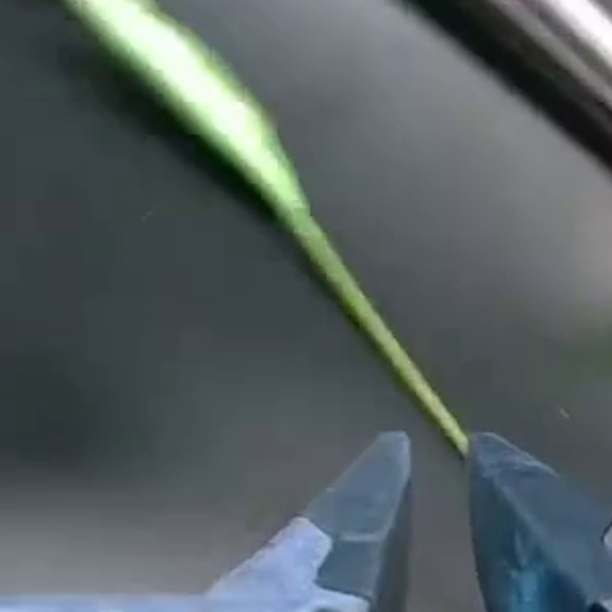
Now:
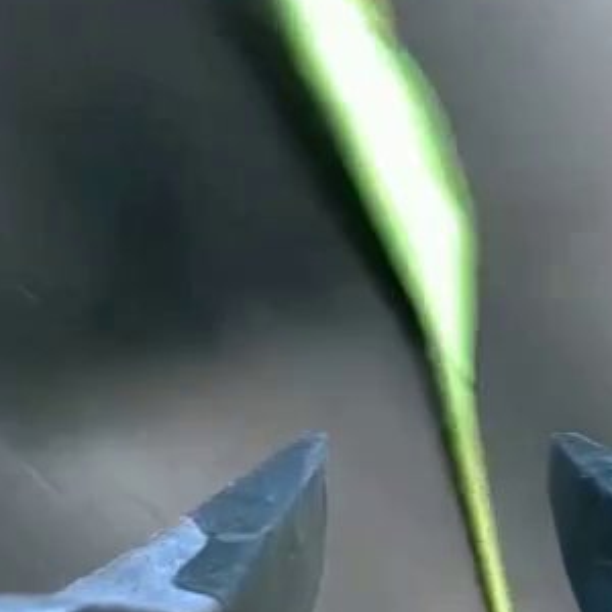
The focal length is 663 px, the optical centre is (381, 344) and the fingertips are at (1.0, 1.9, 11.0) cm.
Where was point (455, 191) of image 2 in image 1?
[248, 99]
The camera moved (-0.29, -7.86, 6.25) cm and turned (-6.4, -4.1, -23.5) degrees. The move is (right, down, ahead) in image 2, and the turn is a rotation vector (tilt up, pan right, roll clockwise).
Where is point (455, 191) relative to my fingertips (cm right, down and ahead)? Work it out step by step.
Match in image 1: (248, 99)
Lens distortion: small
Corrected for the turn = (248, 99) rotated by (6.4, 4.1, 23.5) degrees = (418, -11)
Shift in y = -11 - 191 = -202 px
Pixels from centre = -11 - 344 = -355 px
Depth = (focal length × move down - pixels from centre × move ahead) / shift = (663 × (-7.86) - (-355) × 6.25) / (-202) = (-5211.18 - (-2218.75)) / (-202) = -2992.43 / (-202) = 14.8 cm
Right of the camera = (x - centre x) × depth / focal length = (455 - 381) × 14.8 / 663 = 1.7 cm
Down from the camera = (y - centre y) × depth / focal length = (191 - 344) × 14.8 / 663 = -3.4 cm
Offset = (right, down, depth) - fingertips = (1.7, -3.4, 14.8) - (1.0, 1.9, 11.0) = (0.7, -5.3, 3.8) cm
Is that point where the fingertips would close? no
